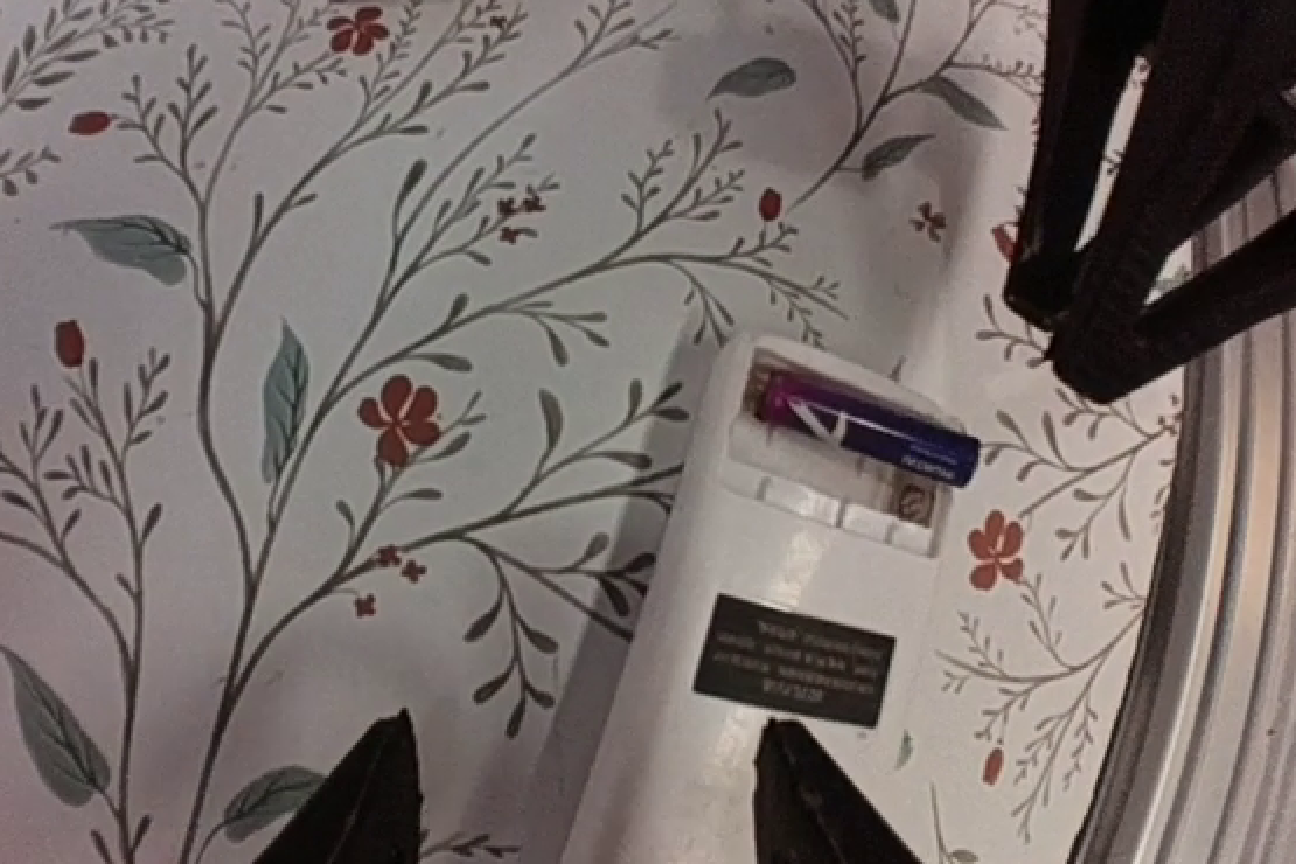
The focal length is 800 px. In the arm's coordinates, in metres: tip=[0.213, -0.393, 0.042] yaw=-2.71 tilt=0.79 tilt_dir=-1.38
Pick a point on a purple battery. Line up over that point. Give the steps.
Purple battery: pixel (818, 409)
Spot straight below the gripper: (537, 715)
Offset right in the image ≈ 0.049 m
Offset up in the image ≈ 0.054 m
Image right, in the arm's axes = (cos(yaw), sin(yaw)) = (cos(-2.71), sin(-2.71)) = (-0.908, -0.418)
Image up, in the arm's axes = (-sin(yaw), cos(yaw)) = (0.418, -0.908)
Move = offset right · image right + offset up · image up = 0.049 · (-0.908, -0.418) + 0.054 · (0.418, -0.908) = (-0.022, -0.070) m
Target = tip + move = (0.213, -0.393) + (-0.022, -0.070) = (0.191, -0.463) m
Distance to move = √((-0.022)² + (-0.070)²) = 0.073 m
Lined up before moving (within 0.02 m)? 0.073 ≥ 0.02, so no
